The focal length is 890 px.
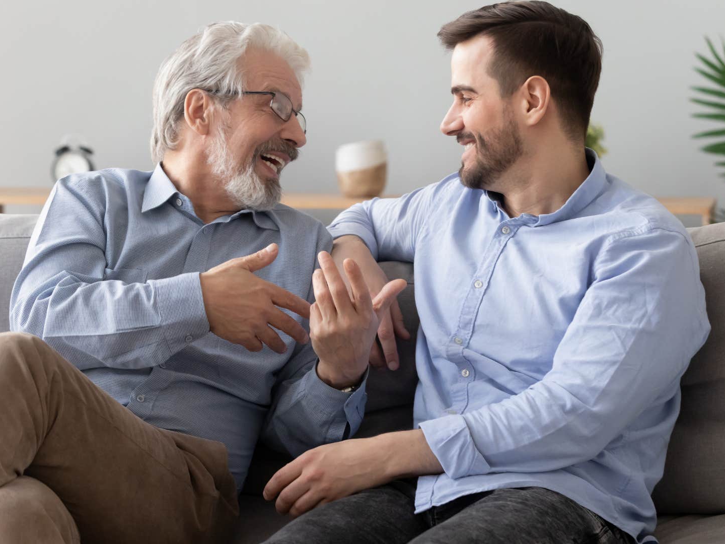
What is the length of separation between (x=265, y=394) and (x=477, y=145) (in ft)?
2.00

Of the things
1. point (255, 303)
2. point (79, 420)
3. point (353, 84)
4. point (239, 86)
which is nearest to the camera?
point (79, 420)

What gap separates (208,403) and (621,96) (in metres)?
2.49

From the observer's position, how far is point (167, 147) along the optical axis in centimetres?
190

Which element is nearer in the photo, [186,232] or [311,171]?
[186,232]

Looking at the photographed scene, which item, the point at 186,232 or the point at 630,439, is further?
the point at 186,232

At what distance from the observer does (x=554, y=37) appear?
1612 millimetres

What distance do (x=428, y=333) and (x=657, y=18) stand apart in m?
2.38

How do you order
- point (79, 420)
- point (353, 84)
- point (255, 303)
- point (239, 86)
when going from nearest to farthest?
point (79, 420)
point (255, 303)
point (239, 86)
point (353, 84)

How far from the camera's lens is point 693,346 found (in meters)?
1.38

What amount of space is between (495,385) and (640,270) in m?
0.33

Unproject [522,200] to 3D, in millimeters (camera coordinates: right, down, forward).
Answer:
(291, -130, 1621)

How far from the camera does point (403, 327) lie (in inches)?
67.6

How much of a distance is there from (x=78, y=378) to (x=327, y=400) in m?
0.44

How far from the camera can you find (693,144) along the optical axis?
11.5 feet

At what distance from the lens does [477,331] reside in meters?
1.54

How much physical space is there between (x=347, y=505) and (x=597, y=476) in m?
0.39

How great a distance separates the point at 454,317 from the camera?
158 centimetres

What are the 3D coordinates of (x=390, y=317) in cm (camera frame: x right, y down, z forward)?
(5, 9, 170)

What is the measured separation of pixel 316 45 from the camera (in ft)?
12.5

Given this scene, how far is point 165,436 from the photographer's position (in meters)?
1.46

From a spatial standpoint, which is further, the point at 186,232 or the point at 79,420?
the point at 186,232

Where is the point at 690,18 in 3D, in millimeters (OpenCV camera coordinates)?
(1256, -972, 3433)
